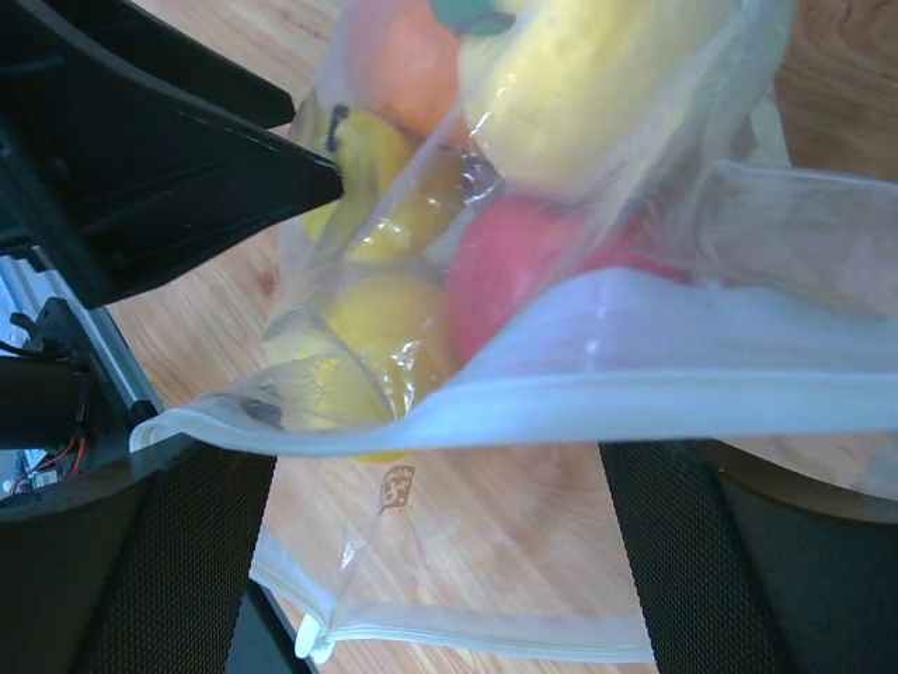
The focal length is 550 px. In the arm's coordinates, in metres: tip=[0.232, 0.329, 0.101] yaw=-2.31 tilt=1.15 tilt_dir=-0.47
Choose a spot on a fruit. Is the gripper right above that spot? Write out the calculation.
Fruit: pixel (366, 172)
Spot straight below the gripper: (548, 422)
Gap right in the image ~ -0.046 m
Gap up in the image ~ 0.095 m
Image right, in the arm's axes = (cos(yaw), sin(yaw)) = (cos(-2.31), sin(-2.31)) = (-0.674, -0.739)
Image up, in the arm's axes = (-sin(yaw), cos(yaw)) = (0.739, -0.674)
Move = gap right * image right + gap up * image up = -0.046 * (-0.674, -0.739) + 0.095 * (0.739, -0.674) = (0.101, -0.030) m
Goal = tip + move = (0.232, 0.329) + (0.101, -0.030) = (0.333, 0.299) m
Distance to move = sqrt(0.101**2 + (-0.030)**2) = 0.105 m
Lined up (within 0.02 m)? 0.105 >= 0.02, so no
